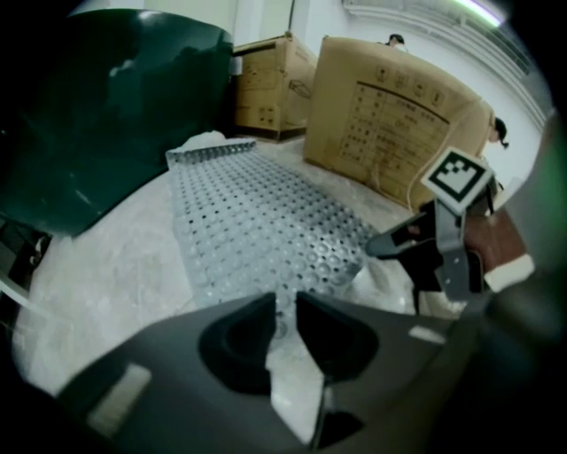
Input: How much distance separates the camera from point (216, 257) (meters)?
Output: 0.193 meters
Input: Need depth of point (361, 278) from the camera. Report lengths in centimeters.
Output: 19.5 centimeters
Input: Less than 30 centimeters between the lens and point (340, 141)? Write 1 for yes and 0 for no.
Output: 0
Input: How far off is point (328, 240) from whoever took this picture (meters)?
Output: 0.236 meters
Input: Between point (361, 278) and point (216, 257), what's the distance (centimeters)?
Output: 23.6 centimeters
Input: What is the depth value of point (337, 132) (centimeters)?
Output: 35.7 centimeters
